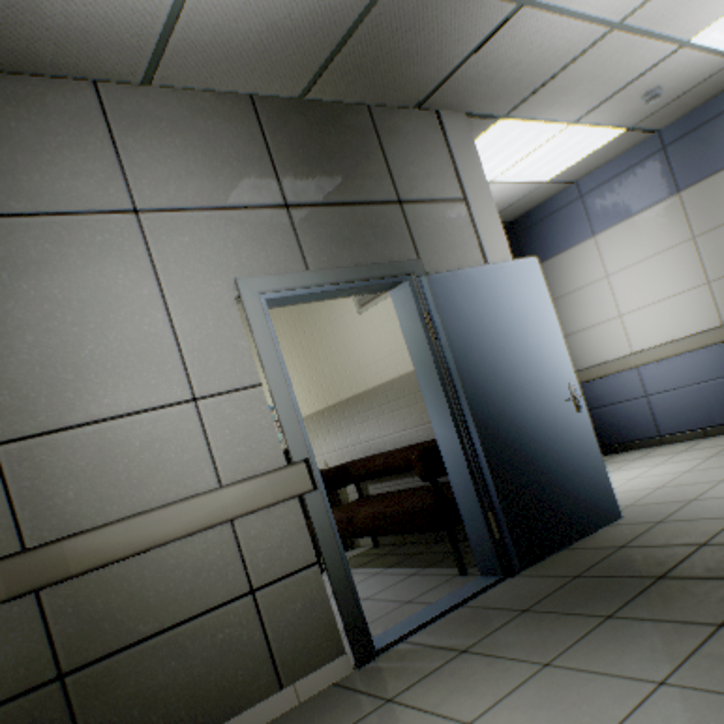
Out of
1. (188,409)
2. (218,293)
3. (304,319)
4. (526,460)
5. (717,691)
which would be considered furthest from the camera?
(304,319)

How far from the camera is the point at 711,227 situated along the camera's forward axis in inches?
259

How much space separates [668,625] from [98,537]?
2.49 meters

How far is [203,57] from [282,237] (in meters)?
0.97

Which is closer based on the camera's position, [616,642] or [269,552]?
[616,642]

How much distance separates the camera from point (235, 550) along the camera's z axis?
2.86 m

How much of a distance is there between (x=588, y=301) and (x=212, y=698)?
6572 millimetres

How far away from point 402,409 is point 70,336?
3439 mm

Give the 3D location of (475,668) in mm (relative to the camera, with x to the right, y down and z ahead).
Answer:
(516, 1413, 2636)

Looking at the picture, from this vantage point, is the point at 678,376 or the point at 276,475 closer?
the point at 276,475

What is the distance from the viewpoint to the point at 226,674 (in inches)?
104

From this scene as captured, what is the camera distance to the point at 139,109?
328cm

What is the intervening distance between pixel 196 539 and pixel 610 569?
2372mm

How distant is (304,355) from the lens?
22.1 feet

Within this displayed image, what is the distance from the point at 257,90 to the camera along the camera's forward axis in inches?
146

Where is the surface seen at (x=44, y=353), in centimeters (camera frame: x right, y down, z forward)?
(-143, -3, 263)

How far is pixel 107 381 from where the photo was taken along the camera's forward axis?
275cm

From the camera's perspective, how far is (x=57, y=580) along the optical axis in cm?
233

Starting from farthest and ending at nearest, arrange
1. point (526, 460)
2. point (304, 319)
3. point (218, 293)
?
point (304, 319), point (526, 460), point (218, 293)

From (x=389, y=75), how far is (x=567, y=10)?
45.5 inches

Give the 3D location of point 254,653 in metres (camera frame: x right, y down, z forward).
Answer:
(-0.53, 1.43, 2.76)

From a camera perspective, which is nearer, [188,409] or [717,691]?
[717,691]

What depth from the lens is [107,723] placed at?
2.31 metres
